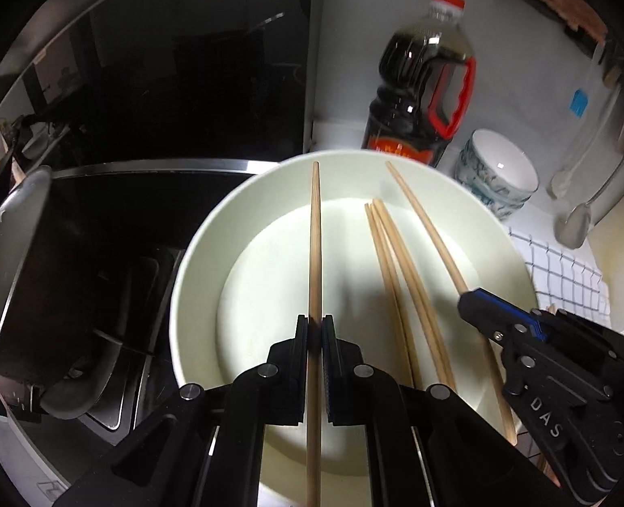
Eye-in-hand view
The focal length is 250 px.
From the lens, the red handle located at 453,123 is about 19.5 cm away.
The direct distance between the red handle located at 453,123 and the large white plate located at 201,249 works out to 25.6 cm.
Looking through the camera, the large white plate located at 201,249 is about 16.2 cm away.
